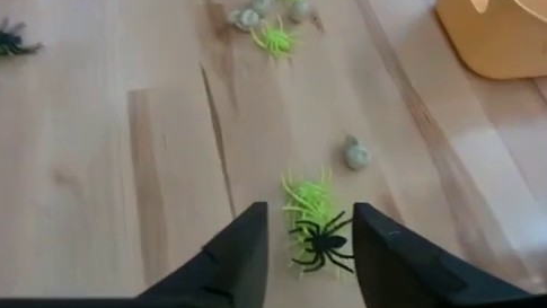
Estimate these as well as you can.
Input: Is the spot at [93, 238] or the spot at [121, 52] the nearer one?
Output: spot at [93, 238]
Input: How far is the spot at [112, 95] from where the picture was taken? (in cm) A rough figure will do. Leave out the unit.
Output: 20
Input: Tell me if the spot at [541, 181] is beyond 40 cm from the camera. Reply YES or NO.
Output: NO.
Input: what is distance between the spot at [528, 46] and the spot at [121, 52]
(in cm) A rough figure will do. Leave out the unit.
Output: 24
